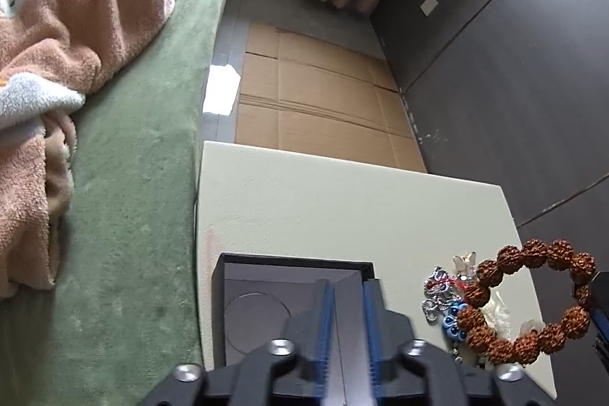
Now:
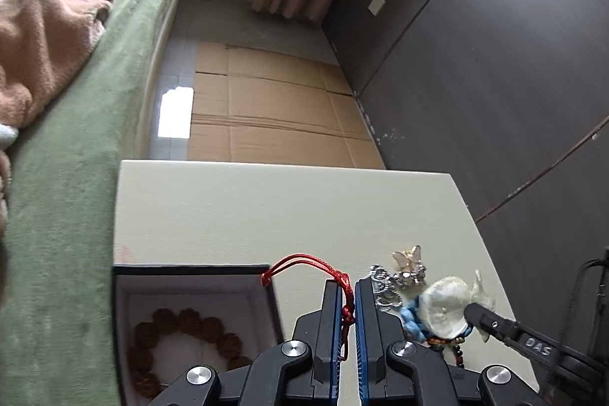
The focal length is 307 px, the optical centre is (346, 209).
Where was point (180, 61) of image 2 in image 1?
[230, 40]
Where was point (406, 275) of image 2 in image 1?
[463, 278]
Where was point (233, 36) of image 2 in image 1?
[283, 20]
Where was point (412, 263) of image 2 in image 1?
[467, 267]
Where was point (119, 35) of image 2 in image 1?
[191, 10]
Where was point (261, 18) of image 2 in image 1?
[311, 5]
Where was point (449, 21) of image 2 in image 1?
[501, 32]
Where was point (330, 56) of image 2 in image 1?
[377, 51]
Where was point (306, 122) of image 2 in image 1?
[352, 114]
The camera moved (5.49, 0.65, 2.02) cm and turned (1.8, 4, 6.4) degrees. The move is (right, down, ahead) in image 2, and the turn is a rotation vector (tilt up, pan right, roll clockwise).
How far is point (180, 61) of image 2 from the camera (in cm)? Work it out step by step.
In image 1: (230, 40)
Lens distortion: too large to triangulate
Estimated depth ≈ 93.1 cm
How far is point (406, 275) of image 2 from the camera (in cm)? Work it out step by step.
In image 1: (463, 278)
Lens distortion: too large to triangulate
Estimated depth ≈ 31.1 cm
